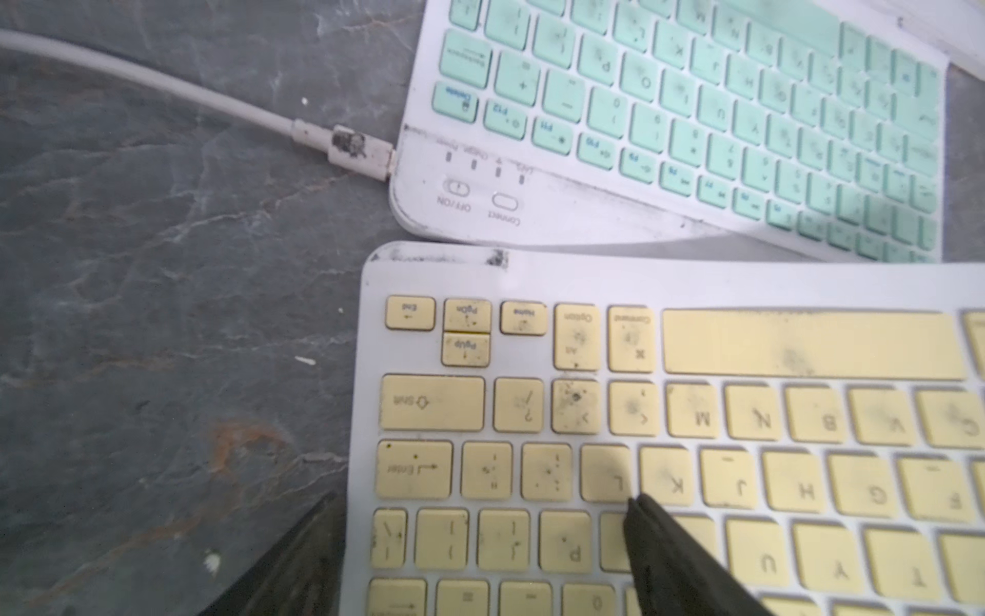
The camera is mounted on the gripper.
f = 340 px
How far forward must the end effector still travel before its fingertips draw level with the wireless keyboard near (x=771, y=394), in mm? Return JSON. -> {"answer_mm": 15}
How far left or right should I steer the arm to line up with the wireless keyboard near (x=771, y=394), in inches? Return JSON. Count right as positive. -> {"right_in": 3.2}
